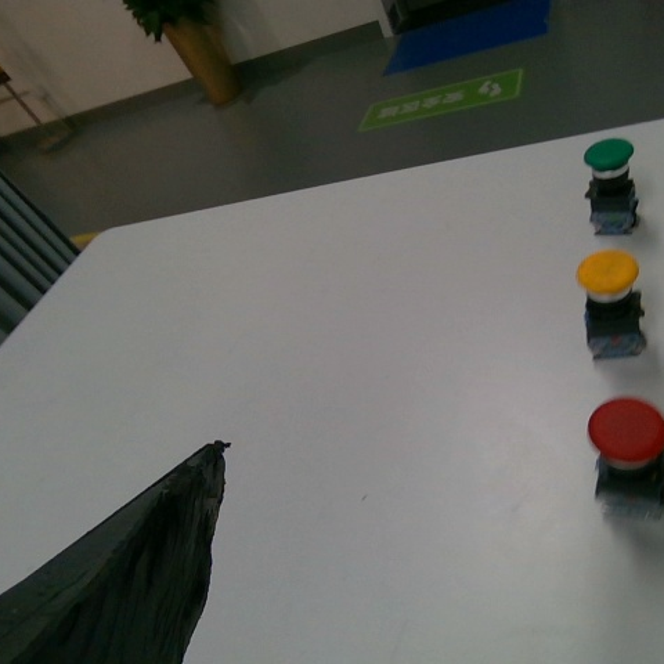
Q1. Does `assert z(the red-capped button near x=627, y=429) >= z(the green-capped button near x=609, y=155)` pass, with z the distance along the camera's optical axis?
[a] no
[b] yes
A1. a

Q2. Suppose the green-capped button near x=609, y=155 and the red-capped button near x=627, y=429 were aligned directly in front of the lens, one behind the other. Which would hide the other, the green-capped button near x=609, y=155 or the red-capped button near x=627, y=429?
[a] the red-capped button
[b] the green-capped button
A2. a

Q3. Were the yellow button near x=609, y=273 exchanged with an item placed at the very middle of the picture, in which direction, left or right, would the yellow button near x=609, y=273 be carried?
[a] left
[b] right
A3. a

